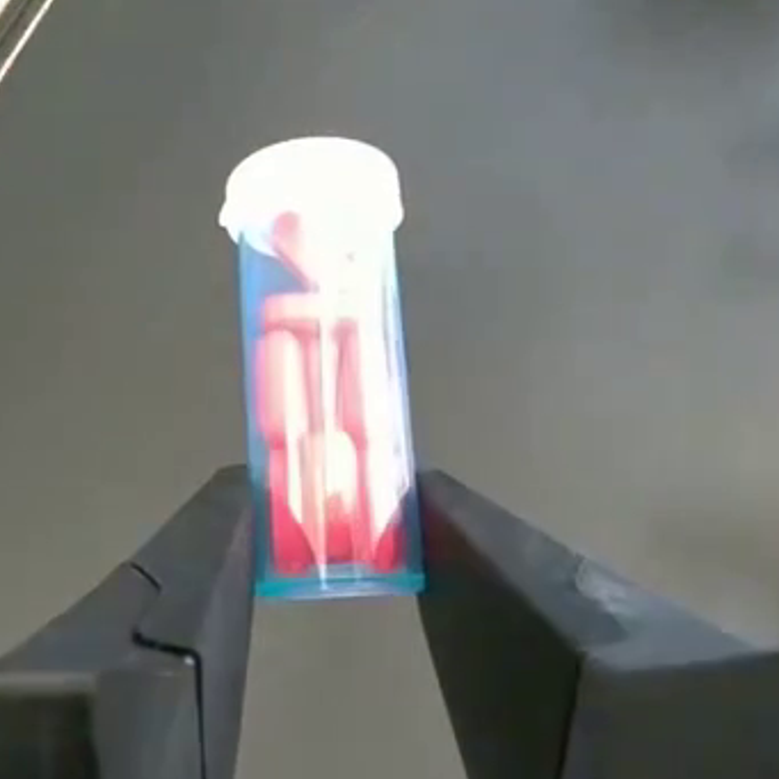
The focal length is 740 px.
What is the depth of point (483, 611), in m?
0.077
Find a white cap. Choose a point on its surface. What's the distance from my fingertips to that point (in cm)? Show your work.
Where the fingertips would meet: at (352, 504), depth ≈ 10.9 cm
White cap: at (311, 177), depth ≈ 11.0 cm
Forward = object depth − fingertip depth = 11.0 − 10.9 = 0.1 cm
Right of the fingertips ≈ -0.6 cm
Down from the fingertips ≈ -4.8 cm
Total distance = √(forward² + right² + down²) = √(0.1² + (-0.6)² + (-4.8)²) = 4.8 cm
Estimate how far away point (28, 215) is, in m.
0.377
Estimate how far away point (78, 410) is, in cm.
33.9
